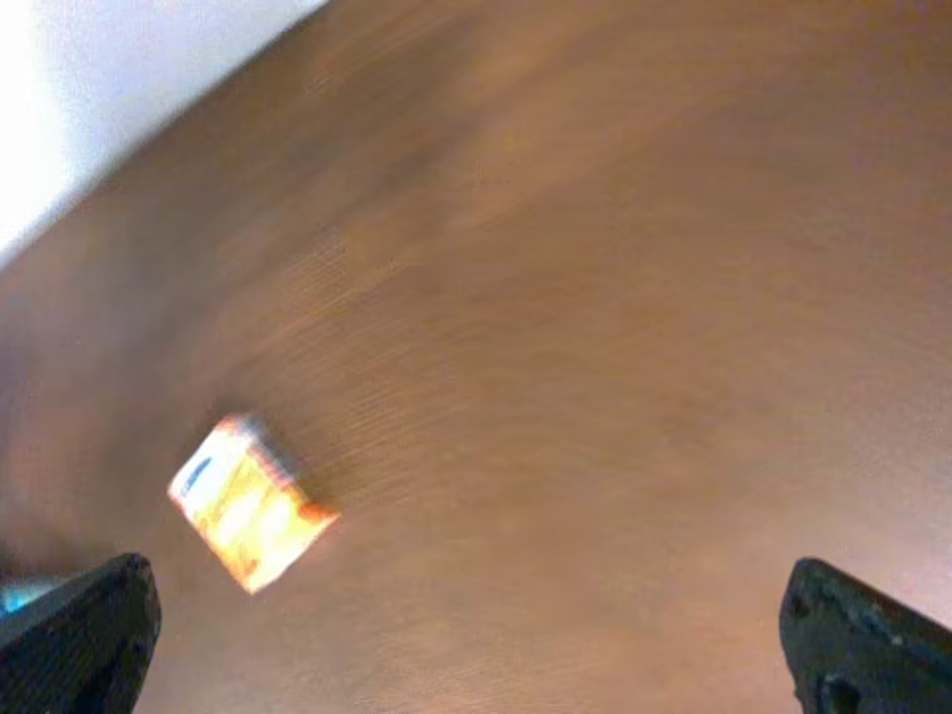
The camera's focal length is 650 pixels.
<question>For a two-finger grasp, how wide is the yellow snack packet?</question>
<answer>3.2 inches</answer>
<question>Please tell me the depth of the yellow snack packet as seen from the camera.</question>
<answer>13.5 inches</answer>
